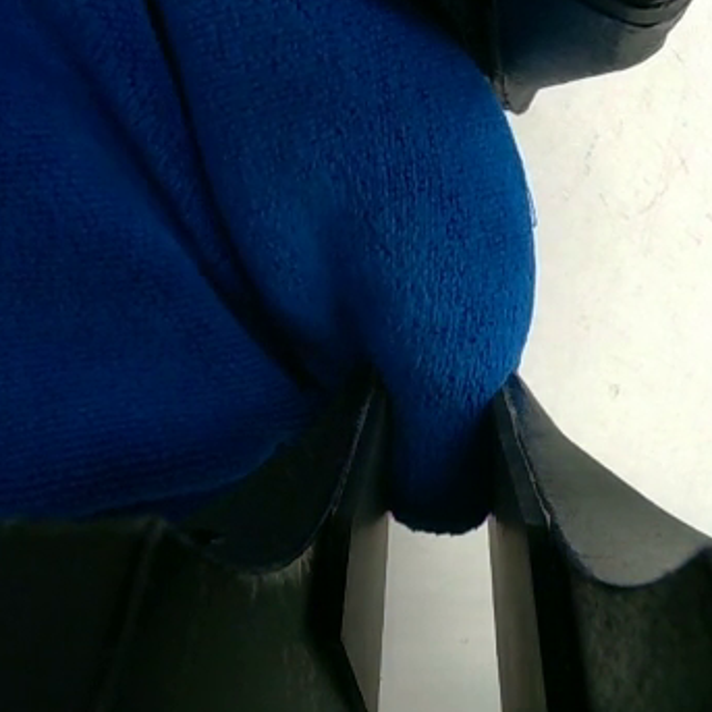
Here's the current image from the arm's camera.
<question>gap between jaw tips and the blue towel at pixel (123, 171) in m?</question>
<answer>0.066 meters</answer>
